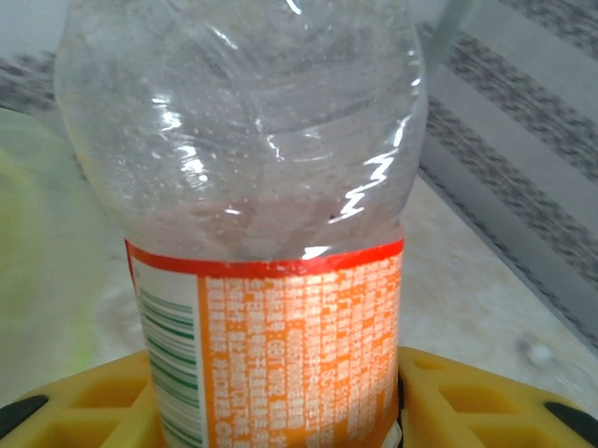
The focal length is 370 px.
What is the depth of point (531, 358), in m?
0.559
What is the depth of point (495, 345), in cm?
56.1
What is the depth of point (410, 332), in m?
0.544
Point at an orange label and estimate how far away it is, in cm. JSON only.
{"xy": [277, 357], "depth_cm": 5.2}
